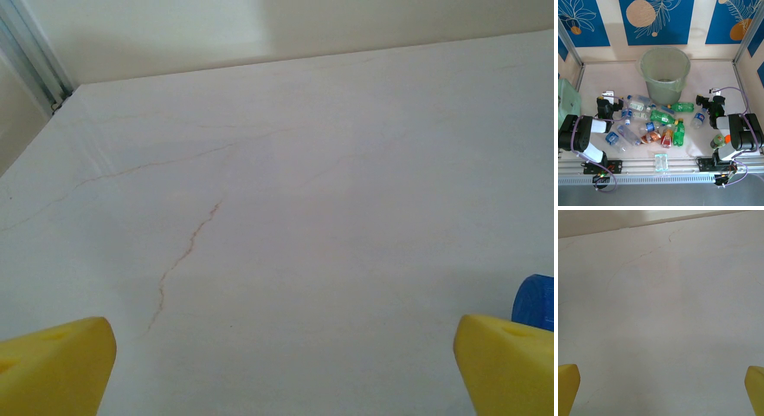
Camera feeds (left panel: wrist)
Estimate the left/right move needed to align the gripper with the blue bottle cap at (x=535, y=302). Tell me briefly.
3.8 inches right.

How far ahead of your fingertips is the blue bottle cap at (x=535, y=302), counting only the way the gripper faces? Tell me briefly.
About 1.2 inches, forward only.

